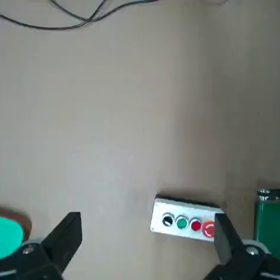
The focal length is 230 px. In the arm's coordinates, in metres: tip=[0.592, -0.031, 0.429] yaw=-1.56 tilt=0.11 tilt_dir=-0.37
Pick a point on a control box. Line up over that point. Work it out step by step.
Control box: at (185, 220)
Going straight down, the gripper lands at: (154, 158)
Offset right in the picture ~ 0.073 m
Offset up in the picture ~ -0.137 m
Picture right, in the arm's axes = (cos(yaw), sin(yaw)) = (cos(-1.56), sin(-1.56)) = (0.011, -1.000)
Picture up, in the arm's axes = (-sin(yaw), cos(yaw)) = (1.000, 0.011)
Move = offset right * picture right + offset up * picture up = 0.073 * (0.011, -1.000) + (-0.137) * (1.000, 0.011) = (-0.136, -0.075) m
New position = tip + move = (0.592, -0.031) + (-0.136, -0.075) = (0.456, -0.106) m
Length of the move = sqrt((-0.136)**2 + (-0.075)**2) = 0.155 m
Already lined up (within 0.02 m)? 0.155 >= 0.02, so no
